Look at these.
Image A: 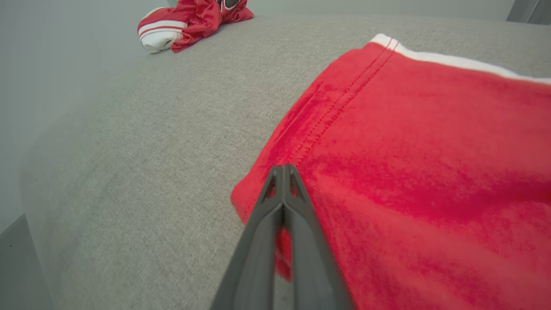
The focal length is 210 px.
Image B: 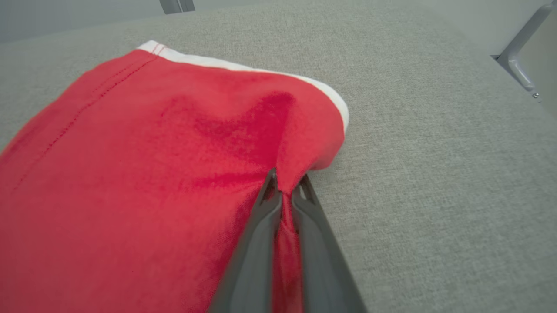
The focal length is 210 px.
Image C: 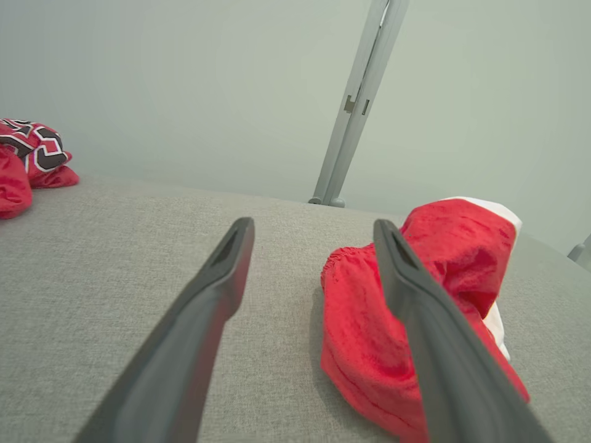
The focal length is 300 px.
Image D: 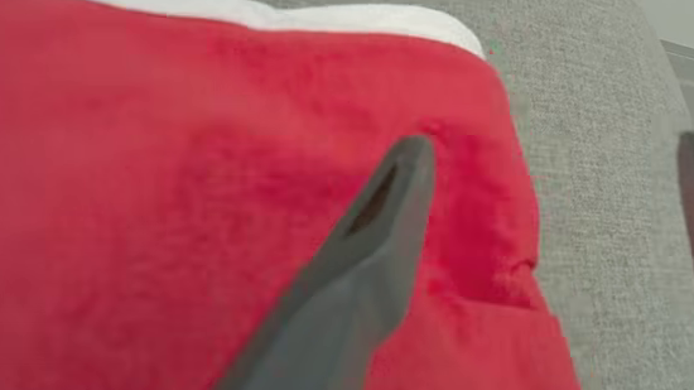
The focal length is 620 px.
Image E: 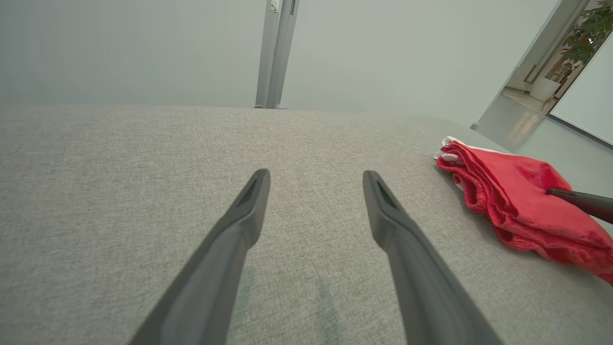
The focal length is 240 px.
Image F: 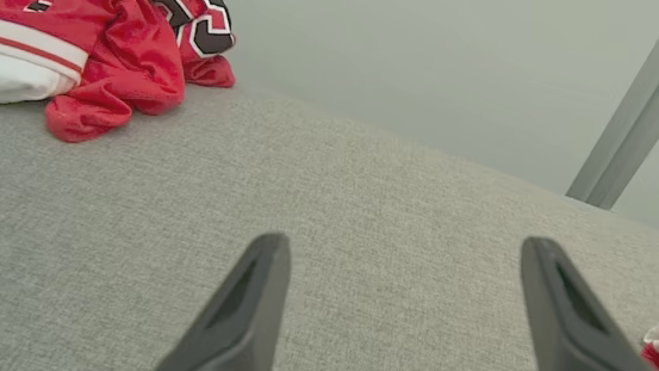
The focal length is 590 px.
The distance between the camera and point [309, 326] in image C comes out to 0.25 m.
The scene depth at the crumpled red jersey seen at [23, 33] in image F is 0.32 m.
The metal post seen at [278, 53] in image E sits 0.58 m from the camera.
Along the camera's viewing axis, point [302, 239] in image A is 0.07 m out.
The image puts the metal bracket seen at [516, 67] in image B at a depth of 0.62 m.
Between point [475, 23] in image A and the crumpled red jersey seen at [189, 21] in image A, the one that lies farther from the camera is the crumpled red jersey seen at [189, 21] in image A.
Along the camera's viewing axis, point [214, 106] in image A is 0.22 m out.
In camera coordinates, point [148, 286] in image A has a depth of 0.13 m.
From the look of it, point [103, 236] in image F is 0.26 m from the camera.
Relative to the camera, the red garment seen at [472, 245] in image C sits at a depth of 0.18 m.
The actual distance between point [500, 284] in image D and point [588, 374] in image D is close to 0.04 m.
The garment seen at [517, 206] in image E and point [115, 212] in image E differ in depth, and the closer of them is point [115, 212] in image E.
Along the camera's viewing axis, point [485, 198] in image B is 0.12 m out.
